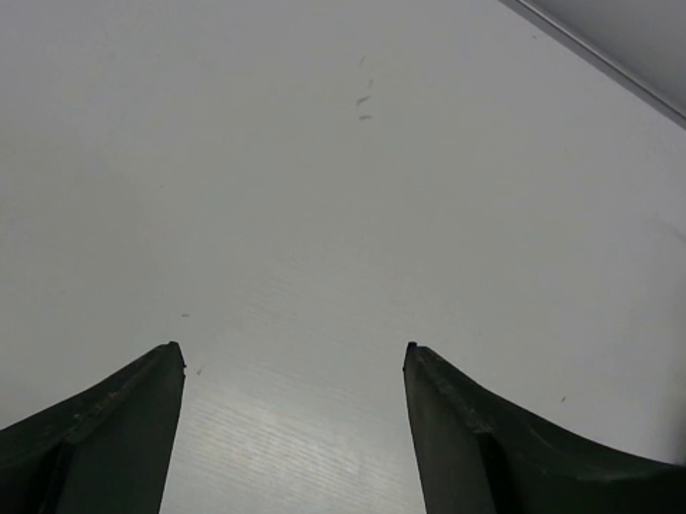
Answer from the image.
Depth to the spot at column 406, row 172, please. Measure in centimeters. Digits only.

47.5

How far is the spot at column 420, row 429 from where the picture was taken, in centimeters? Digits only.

13.1

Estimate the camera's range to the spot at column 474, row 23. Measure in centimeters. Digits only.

56.8

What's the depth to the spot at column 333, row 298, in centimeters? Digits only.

41.1

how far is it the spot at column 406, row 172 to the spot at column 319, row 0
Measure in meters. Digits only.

0.169

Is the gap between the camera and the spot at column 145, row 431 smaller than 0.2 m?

Yes

